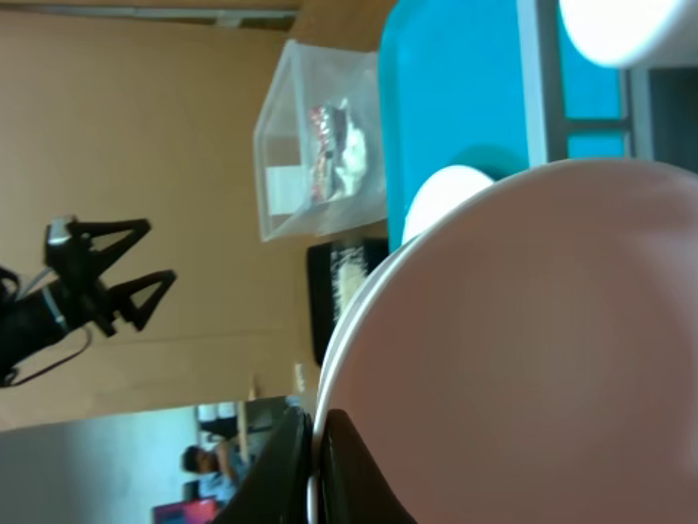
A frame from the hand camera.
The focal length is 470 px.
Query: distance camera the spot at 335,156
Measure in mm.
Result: 570 mm
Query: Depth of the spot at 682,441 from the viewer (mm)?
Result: 139 mm
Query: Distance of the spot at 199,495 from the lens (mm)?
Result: 3318 mm
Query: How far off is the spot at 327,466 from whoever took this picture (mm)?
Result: 71 mm
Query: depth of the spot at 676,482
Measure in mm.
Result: 138 mm
